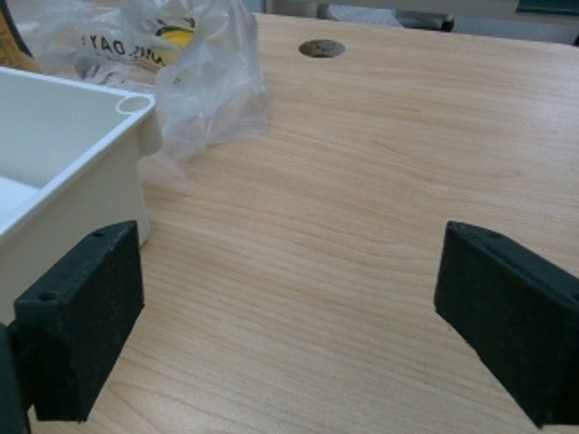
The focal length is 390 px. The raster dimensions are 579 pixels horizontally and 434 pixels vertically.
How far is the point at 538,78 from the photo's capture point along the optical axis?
373mm

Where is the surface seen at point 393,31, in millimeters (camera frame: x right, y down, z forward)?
(117, -210, 456)

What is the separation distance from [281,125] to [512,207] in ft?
0.558

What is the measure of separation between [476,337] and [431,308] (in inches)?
4.61

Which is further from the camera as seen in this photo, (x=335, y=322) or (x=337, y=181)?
(x=337, y=181)

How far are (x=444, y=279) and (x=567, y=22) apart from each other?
147.0 cm

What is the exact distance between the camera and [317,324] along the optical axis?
193 mm

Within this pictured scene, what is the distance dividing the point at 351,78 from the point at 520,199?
0.610ft

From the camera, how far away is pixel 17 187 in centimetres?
25.4

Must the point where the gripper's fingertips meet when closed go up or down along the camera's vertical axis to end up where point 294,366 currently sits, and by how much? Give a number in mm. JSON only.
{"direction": "down", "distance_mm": 61}

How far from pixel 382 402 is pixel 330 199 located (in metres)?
0.125

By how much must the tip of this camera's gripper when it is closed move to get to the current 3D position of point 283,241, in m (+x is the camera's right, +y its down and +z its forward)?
(-0.003, 0.008, 0.117)

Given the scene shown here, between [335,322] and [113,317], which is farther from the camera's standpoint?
[335,322]

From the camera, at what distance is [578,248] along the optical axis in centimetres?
23.1

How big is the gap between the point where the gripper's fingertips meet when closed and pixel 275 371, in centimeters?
8.9

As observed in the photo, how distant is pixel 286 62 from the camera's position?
0.399 meters

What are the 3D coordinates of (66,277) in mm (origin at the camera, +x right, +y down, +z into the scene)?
(-40, 11, 67)

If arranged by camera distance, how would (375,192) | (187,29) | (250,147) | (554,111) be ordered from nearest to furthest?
(375,192) < (250,147) < (554,111) < (187,29)

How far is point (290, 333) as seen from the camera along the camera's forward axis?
0.619ft

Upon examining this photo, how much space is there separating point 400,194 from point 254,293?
0.119m

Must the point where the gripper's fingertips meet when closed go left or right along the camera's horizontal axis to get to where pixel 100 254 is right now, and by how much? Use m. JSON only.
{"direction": "left", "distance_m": 0.036}

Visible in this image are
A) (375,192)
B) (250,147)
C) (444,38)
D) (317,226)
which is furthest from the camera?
(444,38)

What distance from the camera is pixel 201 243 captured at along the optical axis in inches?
8.95

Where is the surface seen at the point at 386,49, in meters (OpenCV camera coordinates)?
(0.100, -0.174, 0.418)

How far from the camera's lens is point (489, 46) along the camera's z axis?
423mm

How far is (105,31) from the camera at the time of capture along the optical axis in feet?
1.233

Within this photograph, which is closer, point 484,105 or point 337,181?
point 337,181
